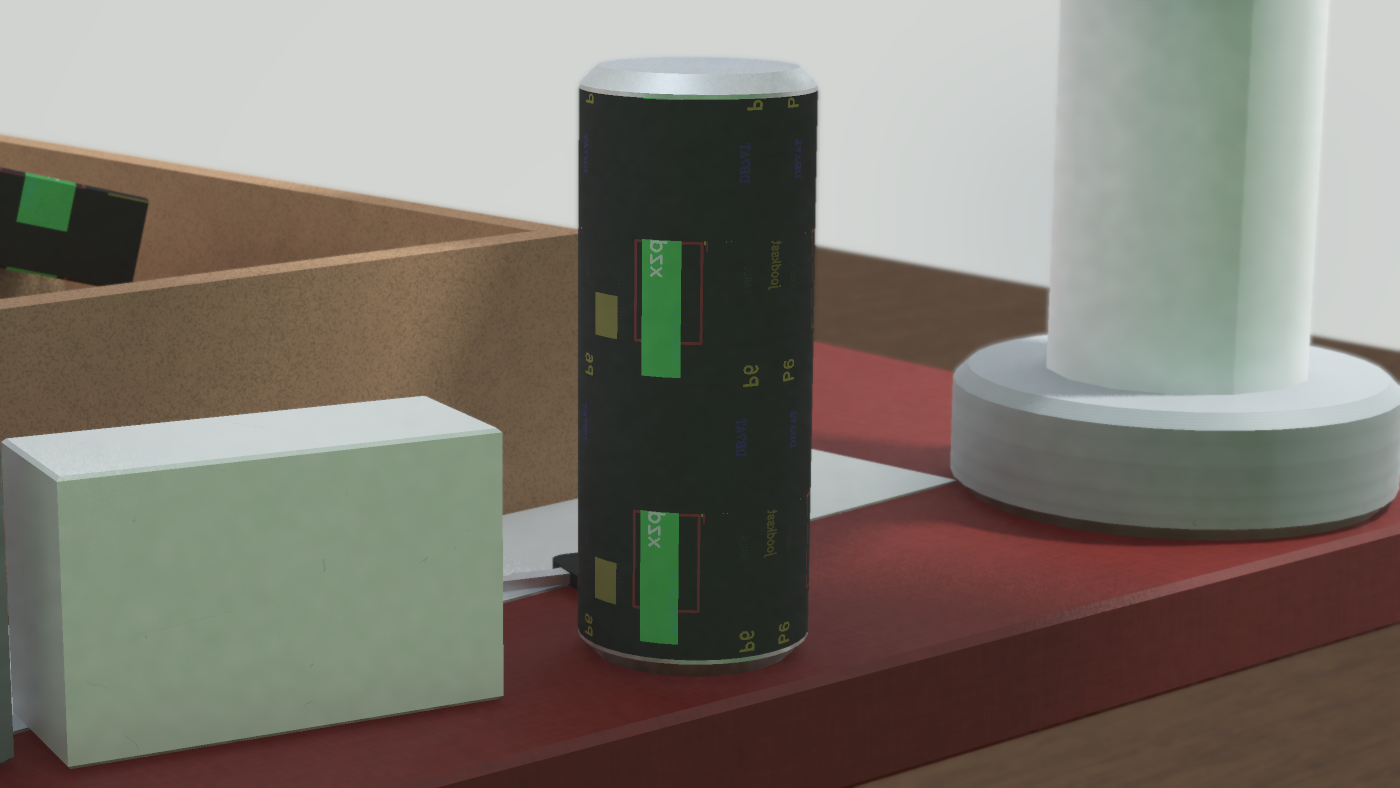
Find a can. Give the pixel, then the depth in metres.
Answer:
[695, 361], 0.586 metres

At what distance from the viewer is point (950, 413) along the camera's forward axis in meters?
0.879

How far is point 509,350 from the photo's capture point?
2.408 ft

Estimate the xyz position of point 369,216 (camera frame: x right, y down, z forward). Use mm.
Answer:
(-98, -52, 801)

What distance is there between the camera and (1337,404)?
0.730 metres

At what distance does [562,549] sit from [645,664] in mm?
108

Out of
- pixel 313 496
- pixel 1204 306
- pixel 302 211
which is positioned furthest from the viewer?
pixel 302 211

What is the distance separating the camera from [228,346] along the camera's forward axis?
668 mm

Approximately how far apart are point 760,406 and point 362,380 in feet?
0.482

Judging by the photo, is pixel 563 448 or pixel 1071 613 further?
pixel 563 448

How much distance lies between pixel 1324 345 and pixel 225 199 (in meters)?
5.052

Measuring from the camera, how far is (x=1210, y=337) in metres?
0.738

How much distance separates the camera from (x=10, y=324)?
0.624 meters

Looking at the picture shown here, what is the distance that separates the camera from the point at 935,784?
10.025ft

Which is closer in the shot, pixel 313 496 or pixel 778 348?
pixel 313 496

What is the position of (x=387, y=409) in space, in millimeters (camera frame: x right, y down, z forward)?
(-68, 3, 591)

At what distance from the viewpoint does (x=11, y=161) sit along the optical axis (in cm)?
94.0

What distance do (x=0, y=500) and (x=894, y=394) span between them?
1.401 feet
